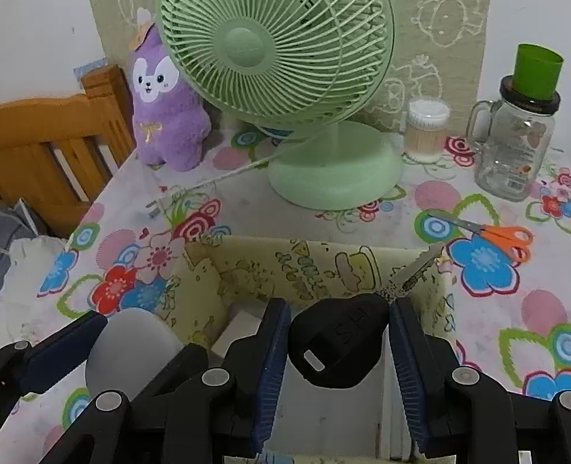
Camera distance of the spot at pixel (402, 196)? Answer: I'd estimate 41.0 cm.
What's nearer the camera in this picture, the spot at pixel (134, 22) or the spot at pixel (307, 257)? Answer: The spot at pixel (307, 257).
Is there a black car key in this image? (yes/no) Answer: Yes.
